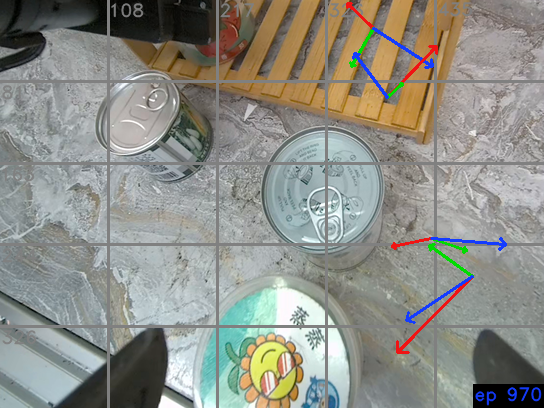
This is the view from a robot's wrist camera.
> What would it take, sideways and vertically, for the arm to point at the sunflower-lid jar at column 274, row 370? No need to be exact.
0.02 m to the left and 0.07 m down
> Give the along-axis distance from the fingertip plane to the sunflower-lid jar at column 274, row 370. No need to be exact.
0.04 m
